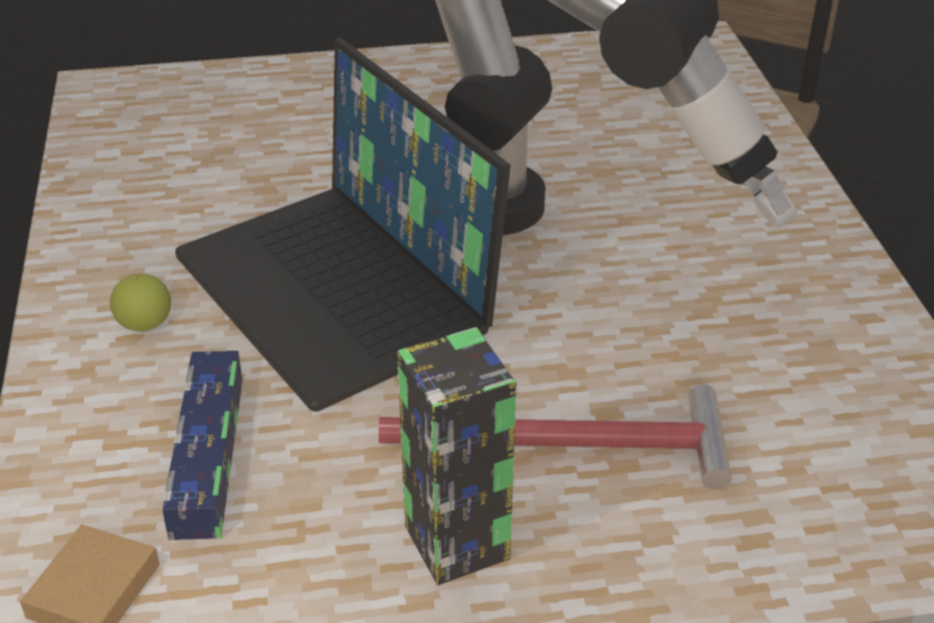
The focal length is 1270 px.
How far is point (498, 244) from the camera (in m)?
1.240
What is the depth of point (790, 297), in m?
1.352
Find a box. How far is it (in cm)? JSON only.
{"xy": [457, 453], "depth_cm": 96.7}
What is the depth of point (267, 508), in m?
1.122
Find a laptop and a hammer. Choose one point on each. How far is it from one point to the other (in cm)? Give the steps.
Laptop: at (366, 244), depth: about 140.4 cm
Hammer: at (626, 435), depth: about 116.3 cm
Gap in the image plane: about 31.8 cm
Depth gap = 140.4 - 116.3 = 24.1 cm
Straight-line distance = sqrt(gap in the image plane^2 + depth gap^2) = sqrt(31.8^2 + 24.1^2) = 39.9 cm
